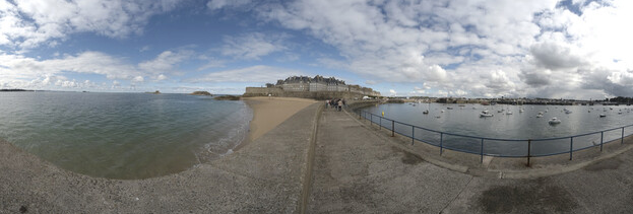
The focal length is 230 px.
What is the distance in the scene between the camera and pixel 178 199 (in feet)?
12.8

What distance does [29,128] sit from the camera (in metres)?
16.3

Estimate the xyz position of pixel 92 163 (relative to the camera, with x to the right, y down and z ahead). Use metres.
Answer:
(-8.71, 2.22, 8.89)

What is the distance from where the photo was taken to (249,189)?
452 centimetres

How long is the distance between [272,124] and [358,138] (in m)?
11.6

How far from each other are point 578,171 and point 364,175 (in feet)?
17.1

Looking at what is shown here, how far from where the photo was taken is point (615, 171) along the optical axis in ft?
19.5

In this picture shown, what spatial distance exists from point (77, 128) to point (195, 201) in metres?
20.2

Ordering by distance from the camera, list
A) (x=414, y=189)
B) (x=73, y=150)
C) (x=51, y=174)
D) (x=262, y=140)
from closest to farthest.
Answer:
(x=51, y=174) < (x=414, y=189) < (x=262, y=140) < (x=73, y=150)

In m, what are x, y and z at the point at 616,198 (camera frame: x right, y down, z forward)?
(5.87, 1.80, 4.71)

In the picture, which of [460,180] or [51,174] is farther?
[460,180]

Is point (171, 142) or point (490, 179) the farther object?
point (171, 142)

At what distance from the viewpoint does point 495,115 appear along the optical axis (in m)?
51.3

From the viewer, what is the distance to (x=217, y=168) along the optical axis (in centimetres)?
521

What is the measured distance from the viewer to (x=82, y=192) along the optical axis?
11.4 ft

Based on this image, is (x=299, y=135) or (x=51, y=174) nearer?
(x=51, y=174)

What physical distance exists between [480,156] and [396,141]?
2.59 m

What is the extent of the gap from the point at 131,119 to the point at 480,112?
70.2 m

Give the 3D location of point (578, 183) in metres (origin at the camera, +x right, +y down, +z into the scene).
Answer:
(5.75, 1.68, 5.26)

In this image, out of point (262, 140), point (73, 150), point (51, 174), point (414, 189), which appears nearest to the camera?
point (51, 174)

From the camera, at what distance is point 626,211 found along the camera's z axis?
14.1 ft

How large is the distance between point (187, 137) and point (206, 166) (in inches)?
409

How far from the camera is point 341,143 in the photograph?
347 inches
